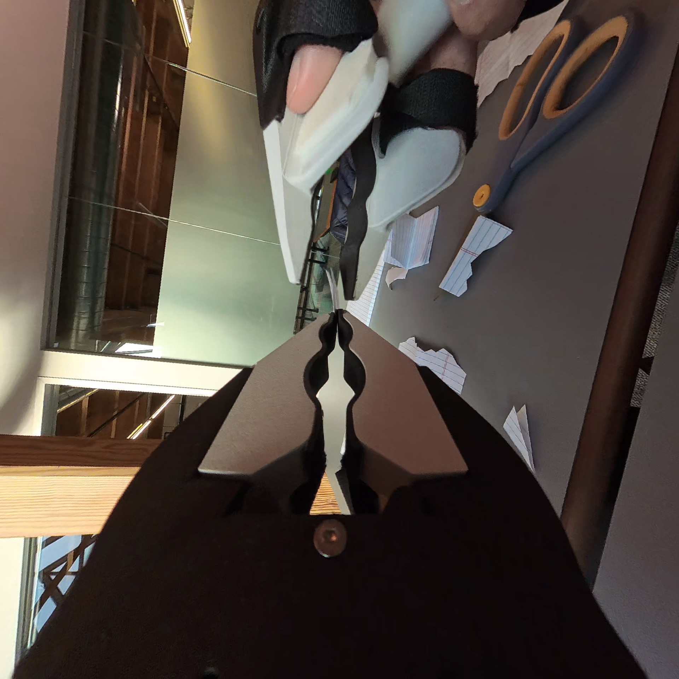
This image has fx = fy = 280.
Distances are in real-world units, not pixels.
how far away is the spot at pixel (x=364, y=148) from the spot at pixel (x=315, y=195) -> around 1.9 inches
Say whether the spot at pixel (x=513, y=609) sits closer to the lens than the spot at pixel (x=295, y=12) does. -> yes
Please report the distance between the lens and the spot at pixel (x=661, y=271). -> around 5.2 inches
